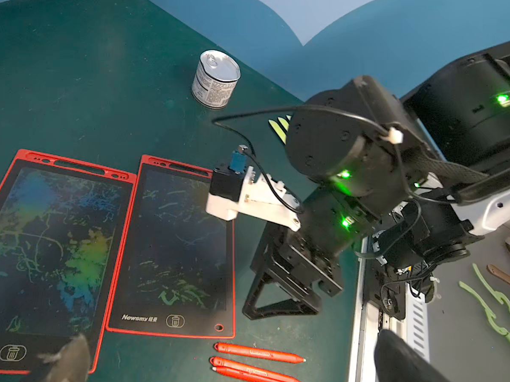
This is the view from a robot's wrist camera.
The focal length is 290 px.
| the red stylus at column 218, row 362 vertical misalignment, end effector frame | 22.5cm down |
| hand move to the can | 2.3cm left, then 1.7cm up, then 44.4cm forward |
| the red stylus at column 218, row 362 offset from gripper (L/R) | 1.5cm left |
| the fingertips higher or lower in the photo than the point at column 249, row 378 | higher |
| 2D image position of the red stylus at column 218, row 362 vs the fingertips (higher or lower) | lower |
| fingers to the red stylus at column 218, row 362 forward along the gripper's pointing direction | 13.1cm |
